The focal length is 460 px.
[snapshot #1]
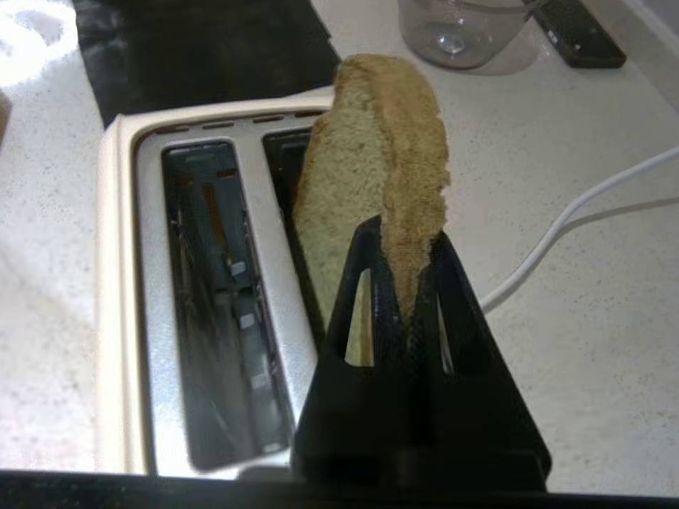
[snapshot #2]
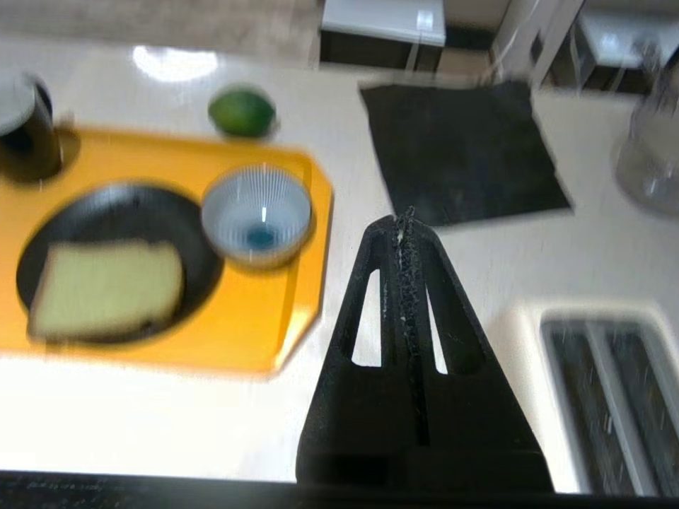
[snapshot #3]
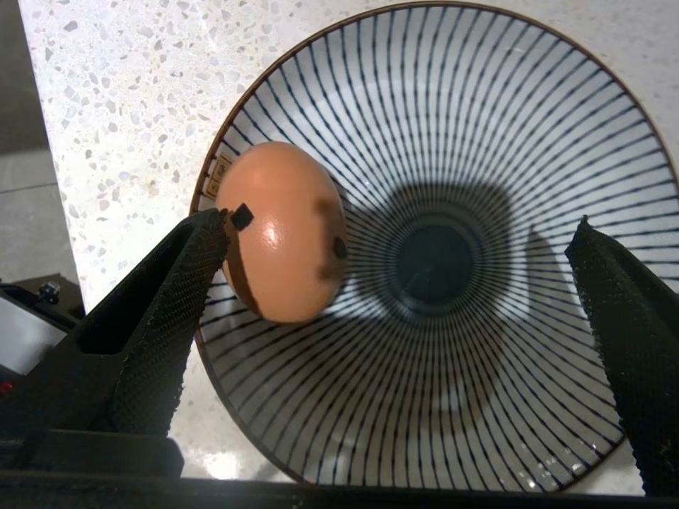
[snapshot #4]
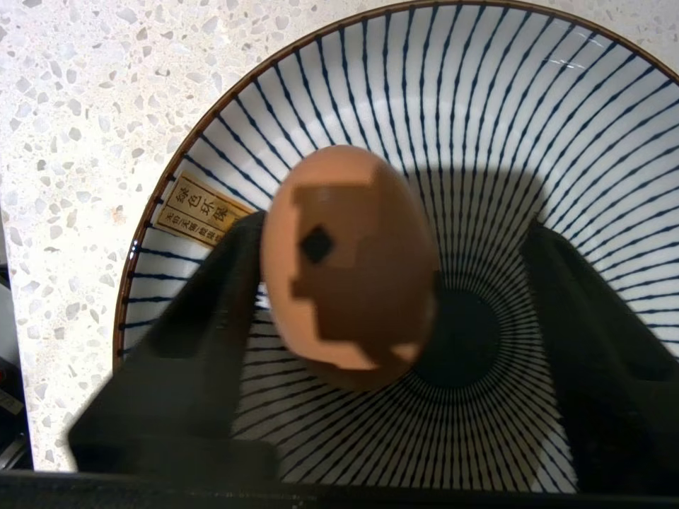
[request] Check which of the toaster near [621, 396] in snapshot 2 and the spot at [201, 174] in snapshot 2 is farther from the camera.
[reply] The spot at [201, 174] in snapshot 2.
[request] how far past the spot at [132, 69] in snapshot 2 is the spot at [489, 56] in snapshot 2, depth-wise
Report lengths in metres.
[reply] The spot at [489, 56] in snapshot 2 is 1.488 m farther back.
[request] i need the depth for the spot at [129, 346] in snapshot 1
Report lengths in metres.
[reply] Somewhere near 0.140 m.
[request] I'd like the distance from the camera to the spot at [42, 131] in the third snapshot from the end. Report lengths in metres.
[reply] The camera is 0.506 m from the spot at [42, 131] in the third snapshot from the end.
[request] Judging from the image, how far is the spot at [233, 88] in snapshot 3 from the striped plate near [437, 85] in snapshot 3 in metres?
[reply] I get 0.078 m.
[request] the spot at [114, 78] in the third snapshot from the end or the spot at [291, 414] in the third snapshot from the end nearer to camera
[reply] Looks like the spot at [291, 414] in the third snapshot from the end.
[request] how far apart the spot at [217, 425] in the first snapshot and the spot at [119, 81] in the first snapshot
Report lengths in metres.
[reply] approx 0.411 m
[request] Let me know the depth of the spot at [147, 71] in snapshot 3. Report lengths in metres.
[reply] Its depth is about 0.174 m.
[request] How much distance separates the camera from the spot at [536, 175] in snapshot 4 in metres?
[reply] Somewhere near 0.134 m.
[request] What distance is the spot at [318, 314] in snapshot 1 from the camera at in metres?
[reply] About 0.157 m.
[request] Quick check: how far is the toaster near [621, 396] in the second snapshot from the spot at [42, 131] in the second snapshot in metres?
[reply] ~0.603 m
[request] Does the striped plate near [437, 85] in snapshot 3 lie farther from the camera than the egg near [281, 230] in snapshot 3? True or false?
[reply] True
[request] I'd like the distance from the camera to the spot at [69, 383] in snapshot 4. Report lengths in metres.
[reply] 0.140 m.
